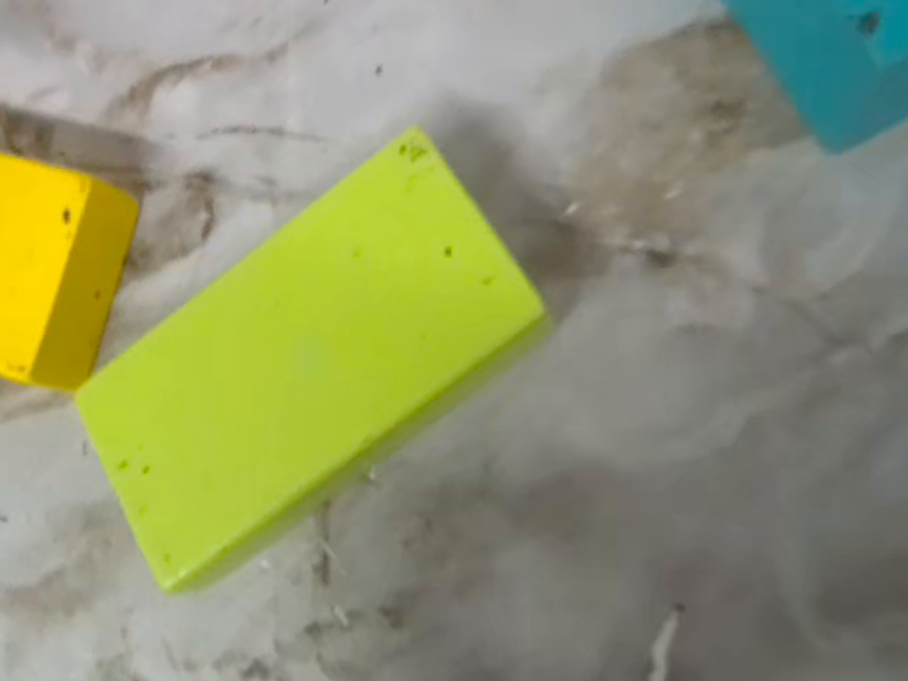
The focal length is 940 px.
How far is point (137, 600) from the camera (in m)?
0.136
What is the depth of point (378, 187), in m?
0.124
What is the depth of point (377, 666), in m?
0.124
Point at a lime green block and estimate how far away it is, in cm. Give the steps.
Pixel: (364, 318)
Edge pixels: (122, 499), (487, 225)
Apparent span = √((487 - 122)² + (499 - 225)²) = 456 px
Real span ≈ 5.8 cm
Distance from the camera = focal length · real span / apparent span = 940 · 5.8 / 456 = 12.0 cm
